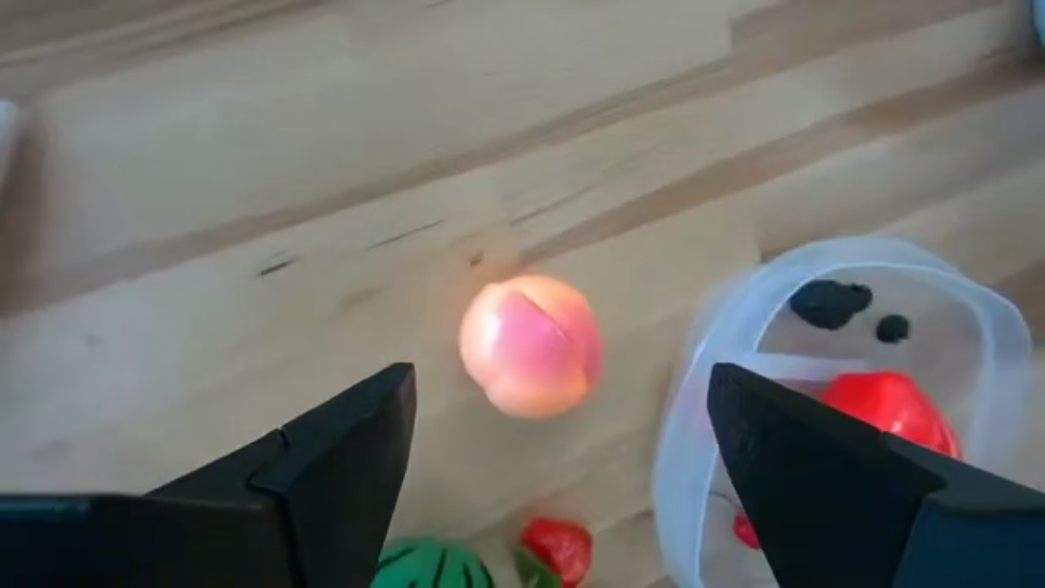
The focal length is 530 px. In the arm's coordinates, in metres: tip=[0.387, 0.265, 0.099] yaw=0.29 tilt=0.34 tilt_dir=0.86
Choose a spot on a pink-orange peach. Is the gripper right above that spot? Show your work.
Pink-orange peach: pixel (531, 342)
Going straight down, the gripper lands at: (495, 321)
Gap right in the image ≈ 0.011 m
Gap up in the image ≈ -0.006 m
Image right, in the arm's axes = (cos(yaw), sin(yaw)) = (cos(0.29), sin(0.29)) = (0.958, 0.286)
Image up, in the arm's axes = (-sin(yaw), cos(yaw)) = (-0.286, 0.958)
Move = gap right × image right + gap up × image up = 0.011 × (0.958, 0.286) + (-0.006) × (-0.286, 0.958) = (0.012, -0.003) m
New position = tip + move = (0.387, 0.265) + (0.012, -0.003) = (0.399, 0.262) m
Length of the move = √(0.012² + (-0.003)²) = 0.012 m
Lined up (within 0.02 m)? 0.012 < 0.02, so yes
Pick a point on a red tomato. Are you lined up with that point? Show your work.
Red tomato: pixel (557, 539)
Going straight down, the gripper lands at: (495, 321)
Gap right in the image ≈ 0.029 m
Gap up in the image ≈ -0.099 m
Image right, in the arm's axes = (cos(yaw), sin(yaw)) = (cos(0.29), sin(0.29)) = (0.958, 0.286)
Image up, in the arm's axes = (-sin(yaw), cos(yaw)) = (-0.286, 0.958)
Move = gap right × image right + gap up × image up = 0.029 × (0.958, 0.286) + (-0.099) × (-0.286, 0.958) = (0.056, -0.087) m
New position = tip + move = (0.387, 0.265) + (0.056, -0.087) = (0.443, 0.178) m
Length of the move = √(0.056² + (-0.087)²) = 0.103 m
Lined up (within 0.02 m)? 0.103 ≥ 0.02, so no
